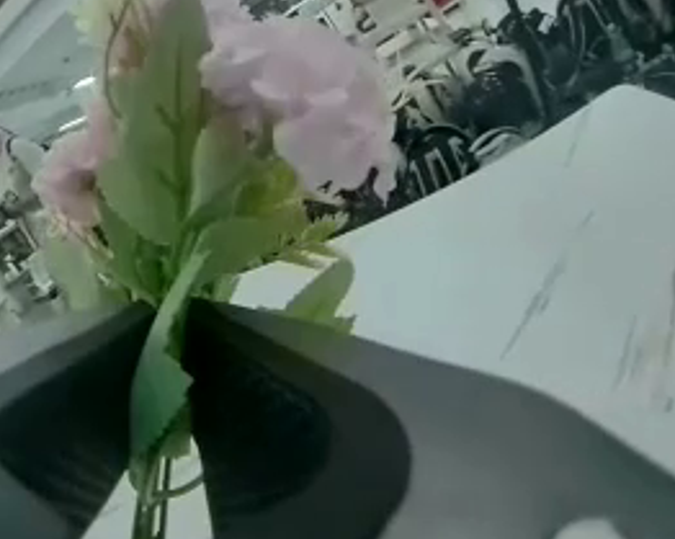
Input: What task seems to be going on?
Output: The gripper seems to be picking up or holding a bunch of flowers.
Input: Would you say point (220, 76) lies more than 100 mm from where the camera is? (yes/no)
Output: No.
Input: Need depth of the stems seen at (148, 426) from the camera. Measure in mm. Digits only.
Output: 100
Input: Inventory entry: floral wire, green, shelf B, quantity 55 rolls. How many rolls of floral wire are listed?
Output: The entry lists 55 rolls of floral wire.
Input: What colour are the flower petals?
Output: The petals are pale pink.
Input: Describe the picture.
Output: Flowers with green leaves are between the dark jaws of a gripper, with a white streaked tabletop and a cluttered room behind.
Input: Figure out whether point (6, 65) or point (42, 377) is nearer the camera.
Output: point (42, 377)
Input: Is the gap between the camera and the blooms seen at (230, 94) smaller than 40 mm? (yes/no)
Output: No.
